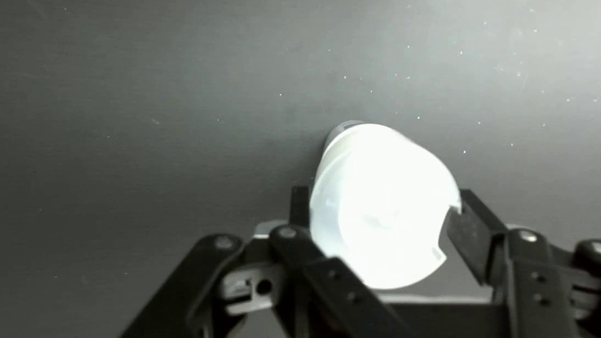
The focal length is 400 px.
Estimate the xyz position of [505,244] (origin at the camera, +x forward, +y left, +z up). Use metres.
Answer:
(0.118, -0.061, -0.022)

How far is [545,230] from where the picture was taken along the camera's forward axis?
0.400 metres

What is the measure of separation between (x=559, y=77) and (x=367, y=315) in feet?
1.296

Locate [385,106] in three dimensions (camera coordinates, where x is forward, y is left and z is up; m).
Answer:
(0.393, -0.083, 0.062)

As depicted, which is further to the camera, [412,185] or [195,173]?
[195,173]

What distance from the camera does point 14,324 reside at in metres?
0.456

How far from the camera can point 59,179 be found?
0.429 meters

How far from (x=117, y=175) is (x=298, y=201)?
33.6cm

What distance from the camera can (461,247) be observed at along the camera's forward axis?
0.152m

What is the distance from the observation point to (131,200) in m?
0.426

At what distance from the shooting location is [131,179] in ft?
1.388

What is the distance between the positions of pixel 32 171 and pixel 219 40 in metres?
0.241

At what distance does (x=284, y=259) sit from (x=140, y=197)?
356mm

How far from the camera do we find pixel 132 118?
414mm

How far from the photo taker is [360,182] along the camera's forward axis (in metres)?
0.177

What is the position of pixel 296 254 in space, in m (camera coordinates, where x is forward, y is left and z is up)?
(0.110, 0.001, -0.023)

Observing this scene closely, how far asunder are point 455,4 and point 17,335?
57.9 cm

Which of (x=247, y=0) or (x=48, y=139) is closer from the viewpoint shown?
(x=247, y=0)

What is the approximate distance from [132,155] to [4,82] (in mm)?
149

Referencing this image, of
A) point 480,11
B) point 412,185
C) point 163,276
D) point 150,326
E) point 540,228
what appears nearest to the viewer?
point 150,326

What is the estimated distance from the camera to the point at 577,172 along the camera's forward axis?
39.0cm

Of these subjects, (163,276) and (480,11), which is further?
(163,276)

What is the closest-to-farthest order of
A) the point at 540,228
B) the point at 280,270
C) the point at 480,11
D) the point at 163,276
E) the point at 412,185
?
the point at 280,270 < the point at 412,185 < the point at 480,11 < the point at 540,228 < the point at 163,276
